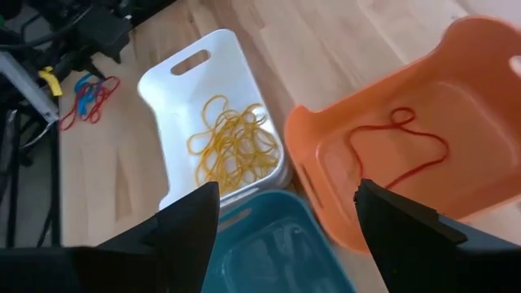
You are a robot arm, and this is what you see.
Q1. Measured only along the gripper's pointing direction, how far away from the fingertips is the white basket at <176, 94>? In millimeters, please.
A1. 279 millimeters

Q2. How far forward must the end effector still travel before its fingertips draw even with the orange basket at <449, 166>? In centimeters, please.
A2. 14.2 centimeters

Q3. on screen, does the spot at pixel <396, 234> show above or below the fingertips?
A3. below

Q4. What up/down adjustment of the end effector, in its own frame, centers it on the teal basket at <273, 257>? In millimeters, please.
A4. down by 159 millimeters

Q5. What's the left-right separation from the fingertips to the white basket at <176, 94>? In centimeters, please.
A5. left by 13.8 centimeters

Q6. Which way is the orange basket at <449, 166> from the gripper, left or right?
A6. right

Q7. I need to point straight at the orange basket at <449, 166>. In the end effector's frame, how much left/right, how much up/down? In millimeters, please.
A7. right by 172 millimeters; down by 54 millimeters

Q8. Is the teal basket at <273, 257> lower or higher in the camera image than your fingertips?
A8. lower

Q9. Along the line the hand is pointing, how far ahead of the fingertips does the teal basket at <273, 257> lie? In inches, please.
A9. 5.2 inches

